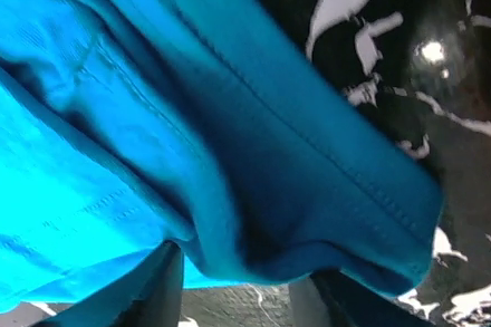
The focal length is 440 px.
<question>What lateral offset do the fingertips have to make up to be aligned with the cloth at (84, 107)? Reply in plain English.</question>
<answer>Close to 0.038 metres to the left.</answer>
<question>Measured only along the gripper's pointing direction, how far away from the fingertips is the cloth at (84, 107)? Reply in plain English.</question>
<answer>About 0.007 metres, forward only.</answer>
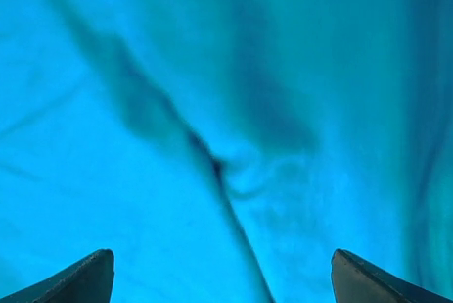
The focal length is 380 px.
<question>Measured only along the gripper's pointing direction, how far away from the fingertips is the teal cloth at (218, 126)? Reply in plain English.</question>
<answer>About 0.079 metres, forward only.</answer>
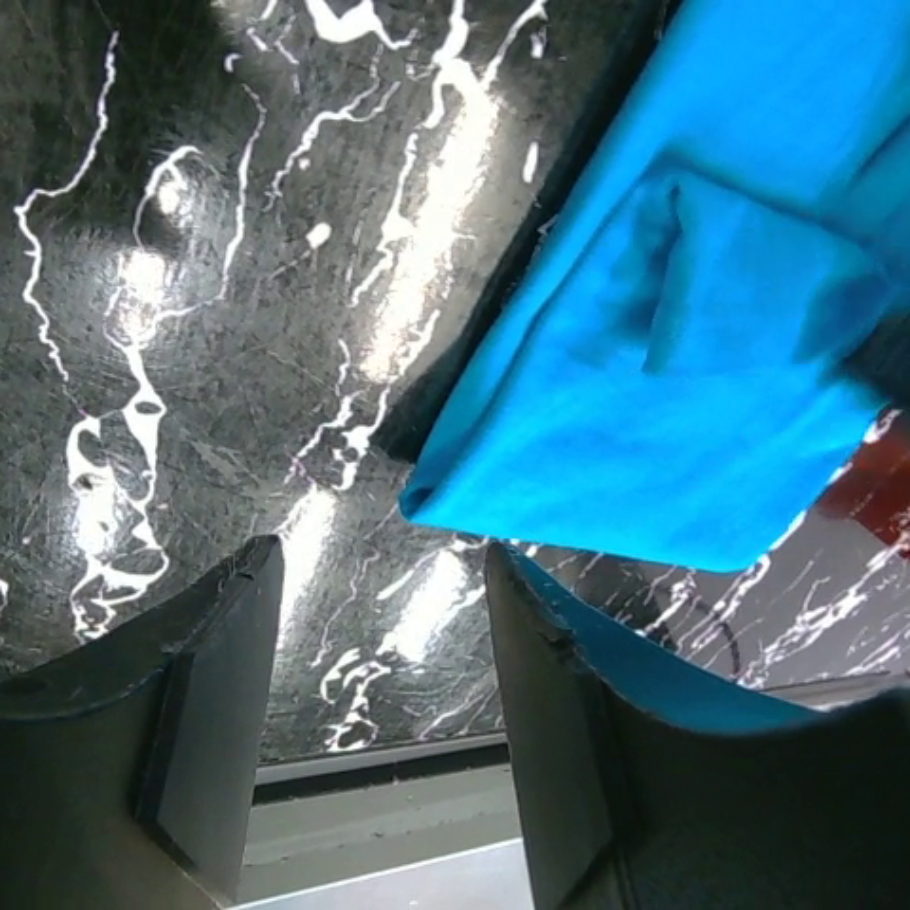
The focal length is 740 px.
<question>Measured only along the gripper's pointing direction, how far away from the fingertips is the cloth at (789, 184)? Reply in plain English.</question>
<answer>About 0.124 metres, forward only.</answer>
